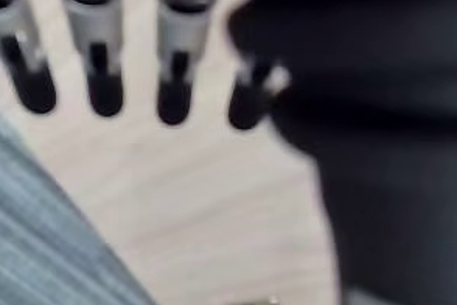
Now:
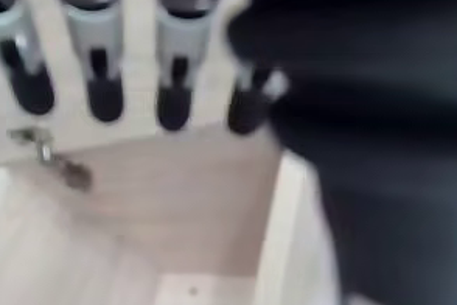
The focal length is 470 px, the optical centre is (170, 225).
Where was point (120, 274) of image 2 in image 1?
out of view
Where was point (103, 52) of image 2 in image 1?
on the gripper
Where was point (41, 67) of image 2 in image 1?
on the gripper
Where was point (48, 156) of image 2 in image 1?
out of view
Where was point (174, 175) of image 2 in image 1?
out of view
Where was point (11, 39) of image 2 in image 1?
on the gripper
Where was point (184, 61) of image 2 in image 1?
on the gripper
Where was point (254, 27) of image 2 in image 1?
on the gripper
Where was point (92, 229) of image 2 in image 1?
out of view
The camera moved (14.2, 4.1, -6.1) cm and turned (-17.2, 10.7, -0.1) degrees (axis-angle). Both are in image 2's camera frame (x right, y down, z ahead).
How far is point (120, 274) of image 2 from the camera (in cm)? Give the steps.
In image 1: out of view, so can't triangulate
Depth by eye ≈ 73.1 cm
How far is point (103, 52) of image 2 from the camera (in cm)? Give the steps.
In image 1: it moves with the camera, so can't triangulate
Depth by eye ≈ 14.4 cm
